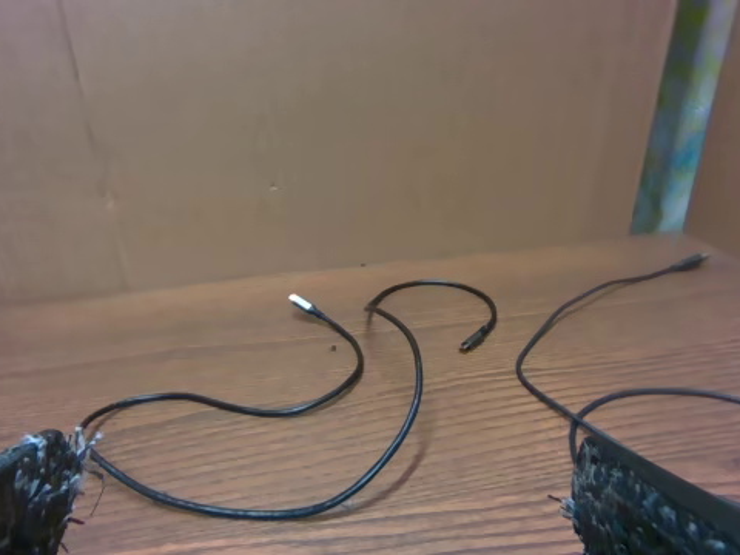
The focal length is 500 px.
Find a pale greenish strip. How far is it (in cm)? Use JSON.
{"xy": [683, 107], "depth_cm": 61.9}
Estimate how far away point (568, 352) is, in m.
0.437
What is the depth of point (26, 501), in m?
0.076
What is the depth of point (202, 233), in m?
0.609
